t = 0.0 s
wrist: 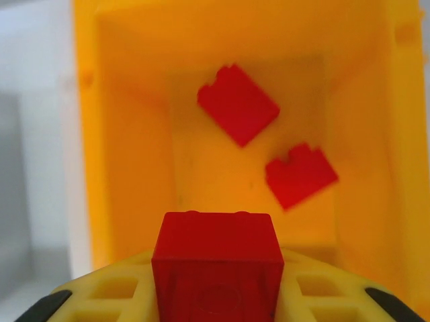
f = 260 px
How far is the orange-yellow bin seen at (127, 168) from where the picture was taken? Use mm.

120 millimeters

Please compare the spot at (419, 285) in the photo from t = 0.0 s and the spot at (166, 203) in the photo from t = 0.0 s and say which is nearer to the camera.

the spot at (419, 285) in the photo from t = 0.0 s

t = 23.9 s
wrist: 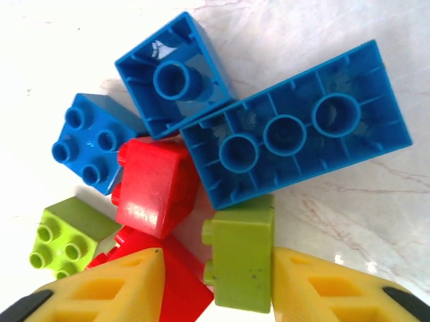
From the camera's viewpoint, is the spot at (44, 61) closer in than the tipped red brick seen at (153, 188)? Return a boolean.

false

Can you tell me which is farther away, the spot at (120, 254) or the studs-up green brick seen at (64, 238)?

the studs-up green brick seen at (64, 238)

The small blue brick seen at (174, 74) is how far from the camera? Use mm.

101 millimeters

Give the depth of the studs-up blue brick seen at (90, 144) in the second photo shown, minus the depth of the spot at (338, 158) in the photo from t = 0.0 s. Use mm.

-40 millimeters

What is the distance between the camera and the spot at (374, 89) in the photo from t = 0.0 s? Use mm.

107 millimeters

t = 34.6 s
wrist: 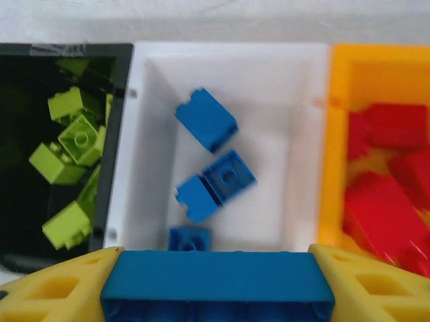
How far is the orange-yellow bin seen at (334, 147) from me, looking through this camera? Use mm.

141 millimeters

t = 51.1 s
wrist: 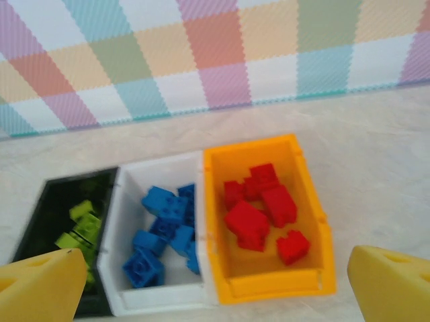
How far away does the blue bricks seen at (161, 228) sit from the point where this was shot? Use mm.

358 millimeters

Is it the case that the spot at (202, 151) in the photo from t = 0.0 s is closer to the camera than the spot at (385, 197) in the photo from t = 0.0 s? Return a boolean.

false

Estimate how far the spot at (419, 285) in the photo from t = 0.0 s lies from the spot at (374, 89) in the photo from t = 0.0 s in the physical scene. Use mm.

75 millimeters

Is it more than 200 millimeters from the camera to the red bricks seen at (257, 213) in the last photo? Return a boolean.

true

